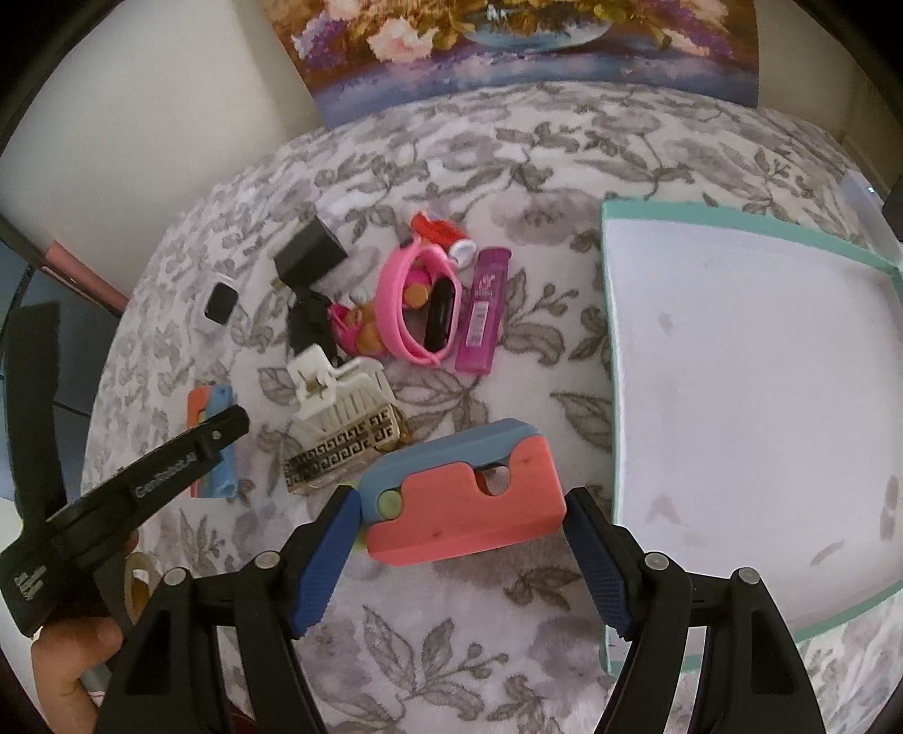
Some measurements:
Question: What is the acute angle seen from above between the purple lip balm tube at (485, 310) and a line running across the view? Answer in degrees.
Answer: 78

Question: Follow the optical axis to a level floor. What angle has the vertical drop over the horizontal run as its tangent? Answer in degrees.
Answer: 61

